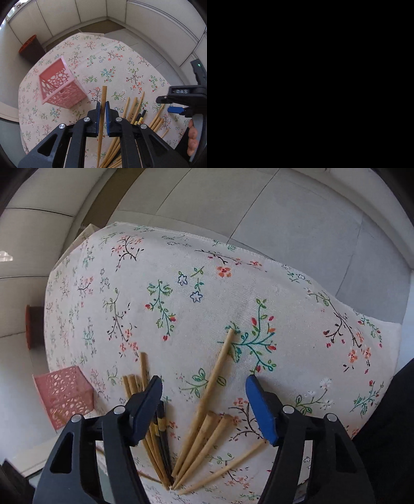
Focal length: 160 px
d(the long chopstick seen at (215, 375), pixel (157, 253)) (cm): 12.1
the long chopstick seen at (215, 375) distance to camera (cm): 12.7
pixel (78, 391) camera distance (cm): 18.9
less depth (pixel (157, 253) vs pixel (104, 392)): pixel (157, 253)
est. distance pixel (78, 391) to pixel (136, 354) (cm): 15.2
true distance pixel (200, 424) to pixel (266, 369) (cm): 8.4
